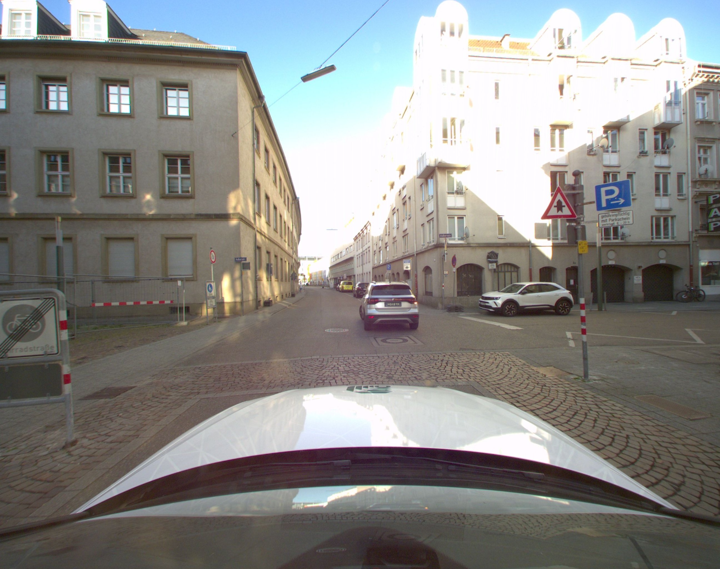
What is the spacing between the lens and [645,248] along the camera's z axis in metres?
16.5

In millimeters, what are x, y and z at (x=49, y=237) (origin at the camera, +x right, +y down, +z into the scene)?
(-15508, -2195, 13239)

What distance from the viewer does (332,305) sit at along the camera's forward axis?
18.7 metres

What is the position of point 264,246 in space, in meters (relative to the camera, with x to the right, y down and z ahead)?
(-7.15, -2.53, 19.08)

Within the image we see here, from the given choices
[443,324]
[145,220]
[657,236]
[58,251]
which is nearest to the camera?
[443,324]

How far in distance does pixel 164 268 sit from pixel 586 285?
23622 millimetres

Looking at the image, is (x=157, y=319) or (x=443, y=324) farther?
(x=157, y=319)

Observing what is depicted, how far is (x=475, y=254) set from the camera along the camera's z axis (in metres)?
15.5

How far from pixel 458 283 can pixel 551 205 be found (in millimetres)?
11942

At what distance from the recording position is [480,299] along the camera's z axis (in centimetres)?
1340

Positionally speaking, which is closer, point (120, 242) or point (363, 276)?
point (120, 242)

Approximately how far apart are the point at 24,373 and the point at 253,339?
4.23 metres

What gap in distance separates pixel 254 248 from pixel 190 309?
191 inches

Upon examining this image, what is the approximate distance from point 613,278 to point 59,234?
31.0 meters

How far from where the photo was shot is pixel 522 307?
485 inches

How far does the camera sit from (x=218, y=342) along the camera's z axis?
778cm

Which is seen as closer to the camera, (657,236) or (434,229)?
(434,229)

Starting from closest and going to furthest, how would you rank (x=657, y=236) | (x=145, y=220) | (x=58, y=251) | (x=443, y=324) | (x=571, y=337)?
(x=571, y=337)
(x=443, y=324)
(x=58, y=251)
(x=145, y=220)
(x=657, y=236)

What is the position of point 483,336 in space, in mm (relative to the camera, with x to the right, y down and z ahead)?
(3267, 1459, 7455)

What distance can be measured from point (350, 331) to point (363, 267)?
35964mm

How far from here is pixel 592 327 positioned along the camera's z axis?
874 centimetres

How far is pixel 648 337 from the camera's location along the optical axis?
718cm

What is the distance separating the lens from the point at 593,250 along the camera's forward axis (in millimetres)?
16139
